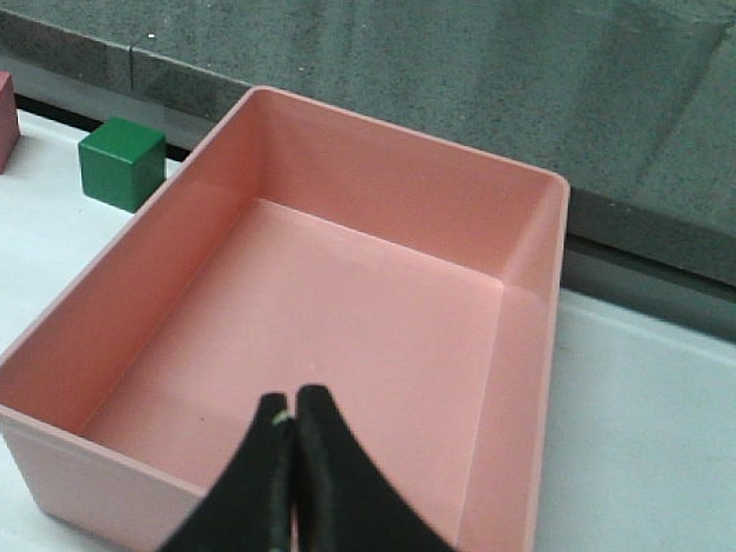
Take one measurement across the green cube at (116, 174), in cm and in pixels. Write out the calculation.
Actual size ≈ 6.6 cm
Opposite edges: (107, 203), (134, 124)
Size in pixels = √((134 - 107)² + (203 - 124)²) = 83 px
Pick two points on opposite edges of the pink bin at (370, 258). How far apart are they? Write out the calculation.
Actual size ≈ 25.2 cm
Opposite edges: (52, 304), (550, 356)
Size in pixels = √((550 - 52)² + (356 - 304)²) = 501 px
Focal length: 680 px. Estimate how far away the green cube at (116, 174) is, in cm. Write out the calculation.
Depth = focal length × actual size / size in pixels = 680 × 6.6 / 83 = 54.1 cm
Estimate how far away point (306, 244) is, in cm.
52.8
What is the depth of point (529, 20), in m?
0.701
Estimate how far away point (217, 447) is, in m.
0.387
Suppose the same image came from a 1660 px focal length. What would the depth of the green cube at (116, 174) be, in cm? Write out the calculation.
Depth = focal length × actual size / size in pixels = 1660 × 6.6 / 83 = 132.0 cm
